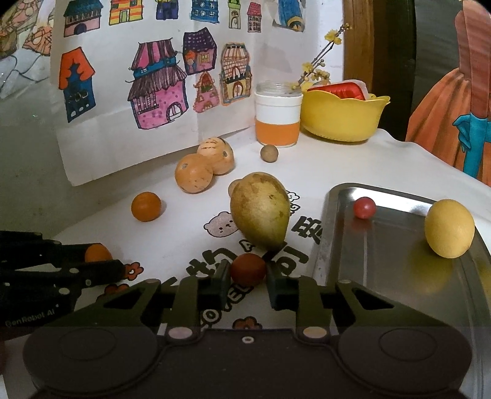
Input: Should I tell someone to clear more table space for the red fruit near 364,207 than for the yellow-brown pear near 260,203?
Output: No.
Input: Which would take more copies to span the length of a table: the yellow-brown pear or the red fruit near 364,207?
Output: The red fruit.
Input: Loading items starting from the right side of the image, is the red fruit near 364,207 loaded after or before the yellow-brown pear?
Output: Before.
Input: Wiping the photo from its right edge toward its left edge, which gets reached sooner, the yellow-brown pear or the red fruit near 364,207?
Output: The red fruit.
